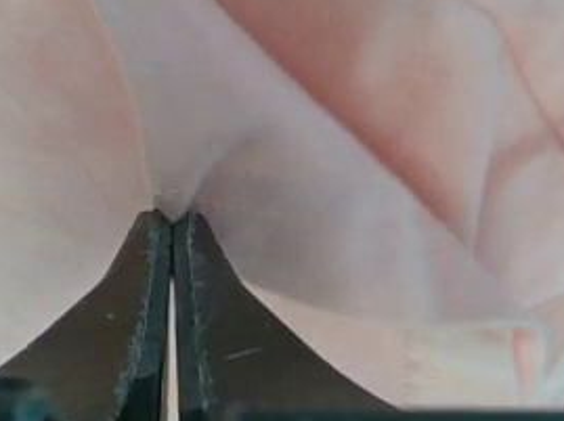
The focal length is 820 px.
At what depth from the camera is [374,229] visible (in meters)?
0.209

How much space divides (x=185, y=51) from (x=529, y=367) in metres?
0.142

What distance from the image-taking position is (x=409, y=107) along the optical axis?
21.3 centimetres

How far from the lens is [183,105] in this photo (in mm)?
183

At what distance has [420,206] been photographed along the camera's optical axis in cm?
21.8

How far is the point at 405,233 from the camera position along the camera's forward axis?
0.704ft

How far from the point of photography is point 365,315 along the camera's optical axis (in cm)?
22.1

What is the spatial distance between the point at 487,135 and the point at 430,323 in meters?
0.053

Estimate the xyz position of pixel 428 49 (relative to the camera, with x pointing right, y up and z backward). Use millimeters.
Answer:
(36, 40, -209)

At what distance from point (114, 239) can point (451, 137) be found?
0.295 ft

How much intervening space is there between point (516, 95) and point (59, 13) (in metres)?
0.120

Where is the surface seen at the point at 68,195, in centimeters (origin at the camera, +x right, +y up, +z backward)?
(-5.2, 0.4, -19.3)

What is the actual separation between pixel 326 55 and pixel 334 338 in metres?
0.077

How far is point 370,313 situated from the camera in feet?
0.725

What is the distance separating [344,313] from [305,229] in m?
0.030

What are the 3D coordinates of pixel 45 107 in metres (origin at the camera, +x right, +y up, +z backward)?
(-0.055, 0.024, -0.184)

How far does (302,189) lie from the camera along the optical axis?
0.199 m

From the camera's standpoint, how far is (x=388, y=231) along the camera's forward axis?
0.212 metres
